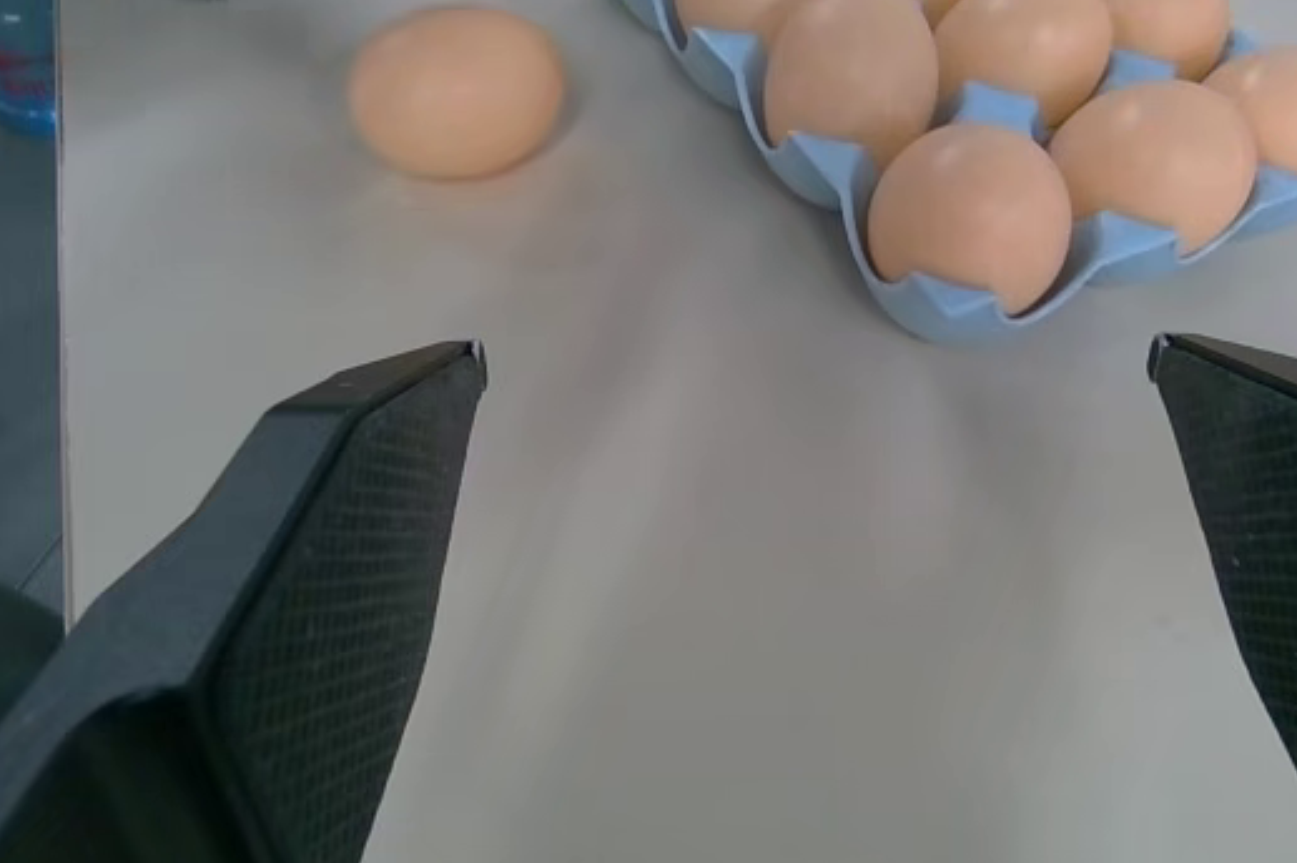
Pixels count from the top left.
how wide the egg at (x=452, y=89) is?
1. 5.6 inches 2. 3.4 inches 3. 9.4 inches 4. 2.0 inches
4.
